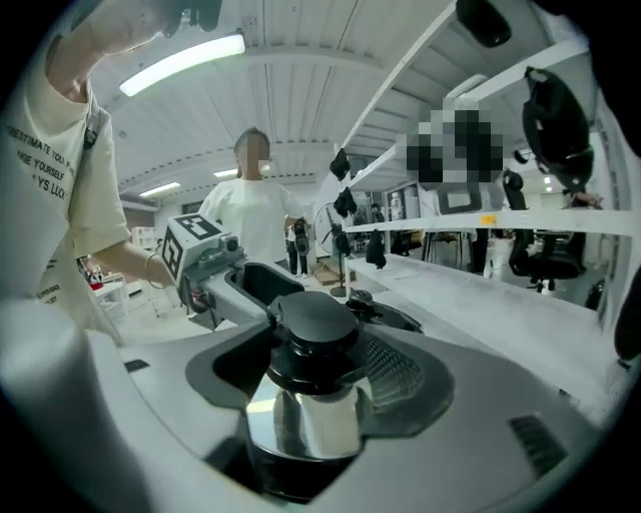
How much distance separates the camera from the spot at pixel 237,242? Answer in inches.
roughly 8.3 in
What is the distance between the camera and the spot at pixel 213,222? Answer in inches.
roughly 8.3 in
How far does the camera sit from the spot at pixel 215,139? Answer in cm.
roughly 207.6 cm
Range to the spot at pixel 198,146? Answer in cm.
roughly 209.4 cm
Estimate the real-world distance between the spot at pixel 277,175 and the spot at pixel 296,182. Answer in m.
roughly 0.664 m
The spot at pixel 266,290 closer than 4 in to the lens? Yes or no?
no
